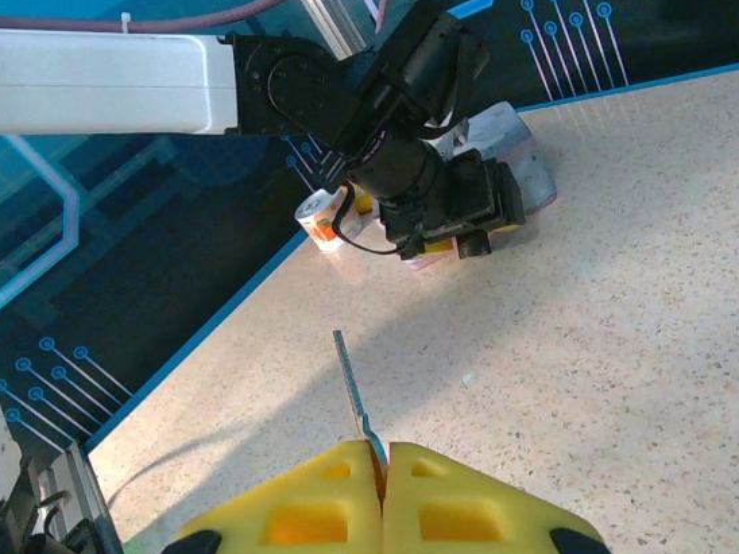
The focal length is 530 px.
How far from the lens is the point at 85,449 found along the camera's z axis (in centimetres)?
72.3

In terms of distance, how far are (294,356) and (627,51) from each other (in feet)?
1.73

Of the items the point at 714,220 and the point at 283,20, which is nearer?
the point at 714,220

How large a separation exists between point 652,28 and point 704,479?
1.715 feet

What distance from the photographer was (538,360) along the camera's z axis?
0.38 metres

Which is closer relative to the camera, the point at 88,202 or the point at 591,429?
the point at 591,429

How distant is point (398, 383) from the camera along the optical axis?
0.45 m

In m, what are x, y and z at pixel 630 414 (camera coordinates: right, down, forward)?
(0.154, 0.081, 0.308)

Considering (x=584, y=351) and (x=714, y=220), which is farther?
(x=714, y=220)

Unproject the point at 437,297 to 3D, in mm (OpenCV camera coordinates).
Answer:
(66, 19, 509)

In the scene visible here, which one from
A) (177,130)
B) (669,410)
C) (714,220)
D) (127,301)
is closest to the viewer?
(669,410)

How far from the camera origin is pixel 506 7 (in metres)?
0.68

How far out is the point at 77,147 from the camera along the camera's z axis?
27.67 inches

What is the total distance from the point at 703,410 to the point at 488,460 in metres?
0.13

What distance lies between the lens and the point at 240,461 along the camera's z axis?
484 millimetres

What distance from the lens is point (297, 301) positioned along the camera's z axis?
676 millimetres

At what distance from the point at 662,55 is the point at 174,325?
2.429 ft

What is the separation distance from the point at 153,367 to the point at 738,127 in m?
0.77

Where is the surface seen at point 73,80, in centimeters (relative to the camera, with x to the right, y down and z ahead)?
(-16.4, -10.9, 29.2)

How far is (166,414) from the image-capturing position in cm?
64.1

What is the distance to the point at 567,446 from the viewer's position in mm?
315

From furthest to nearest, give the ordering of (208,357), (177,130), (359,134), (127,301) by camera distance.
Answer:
(127,301)
(208,357)
(359,134)
(177,130)

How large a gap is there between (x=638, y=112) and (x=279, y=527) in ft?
2.00
